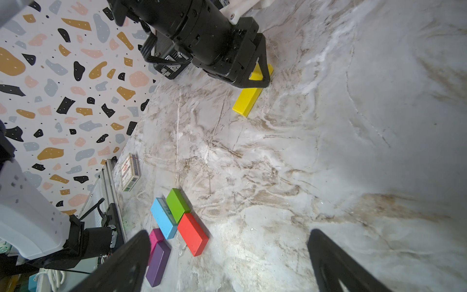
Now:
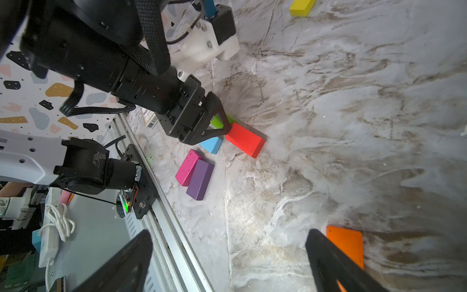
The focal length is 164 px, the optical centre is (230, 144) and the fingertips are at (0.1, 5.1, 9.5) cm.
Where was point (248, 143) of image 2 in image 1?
[193, 241]
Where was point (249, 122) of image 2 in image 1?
[199, 213]
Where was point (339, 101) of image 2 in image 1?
[263, 216]
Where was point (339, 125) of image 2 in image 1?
[261, 242]
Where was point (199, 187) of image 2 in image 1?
[156, 272]
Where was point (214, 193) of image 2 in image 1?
[168, 280]
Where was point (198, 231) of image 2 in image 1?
out of view
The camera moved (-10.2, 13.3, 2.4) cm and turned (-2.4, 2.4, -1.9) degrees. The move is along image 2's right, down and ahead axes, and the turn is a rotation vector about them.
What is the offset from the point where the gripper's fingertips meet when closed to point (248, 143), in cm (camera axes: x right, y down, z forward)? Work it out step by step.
Match in image 1: (193, 241)
Lens distortion: small, but non-square pixels can throw off triangulation
Depth: about 24.0 cm
Right of the camera = (x - centre x) * depth / focal length = (248 - 230) * 24.0 / 164 = 2.6 cm
Down from the camera = (y - centre y) * depth / focal length = (143 - 144) * 24.0 / 164 = -0.1 cm
Offset = (right, down, depth) - fingertips = (2.6, -0.1, 24.0) - (0.1, 5.1, 9.5) = (2.5, -5.2, 14.5) cm
Is that point where the fingertips would close? no
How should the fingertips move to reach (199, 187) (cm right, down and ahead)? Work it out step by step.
Match in image 1: (156, 272)
Lens distortion: small, but non-square pixels can throw off triangulation
Depth: about 27.1 cm
Right of the camera: about -5.0 cm
Down from the camera: about 6.6 cm
Offset = (right, down, depth) - fingertips = (-5.0, 6.6, 27.1) - (0.1, 5.1, 9.5) = (-5.1, 1.5, 17.6) cm
Is that point where the fingertips would close? no
